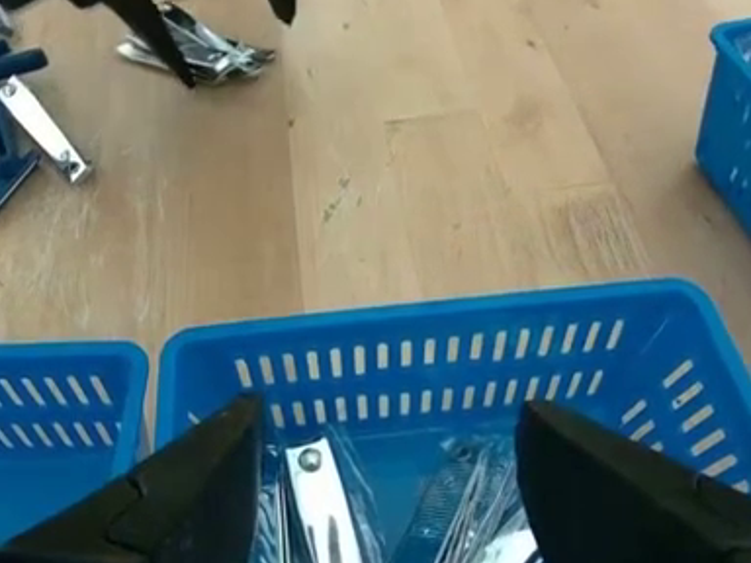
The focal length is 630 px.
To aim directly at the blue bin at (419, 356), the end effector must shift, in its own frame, down.
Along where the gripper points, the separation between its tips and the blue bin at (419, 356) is 7.8 centimeters.
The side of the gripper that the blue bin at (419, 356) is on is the right.
